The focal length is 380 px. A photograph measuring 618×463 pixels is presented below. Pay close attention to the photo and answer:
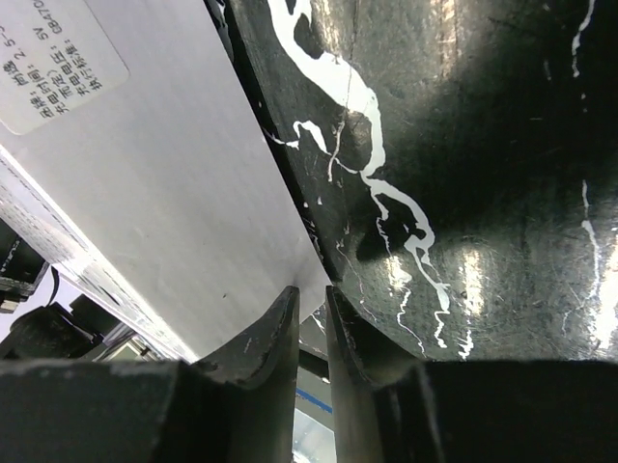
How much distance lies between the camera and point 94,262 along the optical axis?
4.89 inches

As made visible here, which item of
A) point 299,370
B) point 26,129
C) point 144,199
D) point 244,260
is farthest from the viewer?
point 299,370

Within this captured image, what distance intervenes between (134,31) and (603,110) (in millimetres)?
103

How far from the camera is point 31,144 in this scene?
87mm

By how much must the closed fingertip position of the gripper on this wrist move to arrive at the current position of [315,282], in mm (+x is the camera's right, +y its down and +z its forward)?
(3, 0, 9)

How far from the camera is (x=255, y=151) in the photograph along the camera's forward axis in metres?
0.124

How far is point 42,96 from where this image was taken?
86mm

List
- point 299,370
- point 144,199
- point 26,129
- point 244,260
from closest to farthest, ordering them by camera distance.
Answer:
1. point 26,129
2. point 144,199
3. point 244,260
4. point 299,370

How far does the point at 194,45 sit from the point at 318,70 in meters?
0.035

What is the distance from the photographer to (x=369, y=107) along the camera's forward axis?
0.311 feet

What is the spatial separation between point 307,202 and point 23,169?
0.274 ft

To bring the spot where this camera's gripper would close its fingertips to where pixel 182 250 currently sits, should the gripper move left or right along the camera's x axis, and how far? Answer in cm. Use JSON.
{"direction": "left", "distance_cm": 3.9}

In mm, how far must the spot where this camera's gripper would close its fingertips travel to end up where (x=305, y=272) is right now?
7

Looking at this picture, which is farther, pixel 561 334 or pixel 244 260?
pixel 244 260

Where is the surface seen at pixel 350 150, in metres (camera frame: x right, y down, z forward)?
(0.011, -0.024, 0.109)

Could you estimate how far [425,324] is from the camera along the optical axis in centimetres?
14.8

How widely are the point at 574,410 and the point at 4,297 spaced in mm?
341

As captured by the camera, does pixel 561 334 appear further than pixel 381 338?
Yes

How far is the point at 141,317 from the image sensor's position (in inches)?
5.79

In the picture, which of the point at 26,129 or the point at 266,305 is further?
the point at 266,305

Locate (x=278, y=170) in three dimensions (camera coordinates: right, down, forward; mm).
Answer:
(-12, -23, 132)

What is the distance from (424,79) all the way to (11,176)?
11.2 centimetres

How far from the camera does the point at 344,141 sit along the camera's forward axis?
108mm

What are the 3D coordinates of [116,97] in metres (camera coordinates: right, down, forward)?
(-0.050, -0.035, 0.095)

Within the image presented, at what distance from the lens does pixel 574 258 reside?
89mm

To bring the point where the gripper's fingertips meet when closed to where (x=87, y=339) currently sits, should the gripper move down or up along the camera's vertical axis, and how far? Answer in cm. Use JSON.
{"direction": "down", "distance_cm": 10.8}

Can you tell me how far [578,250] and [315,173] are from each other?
0.248 ft
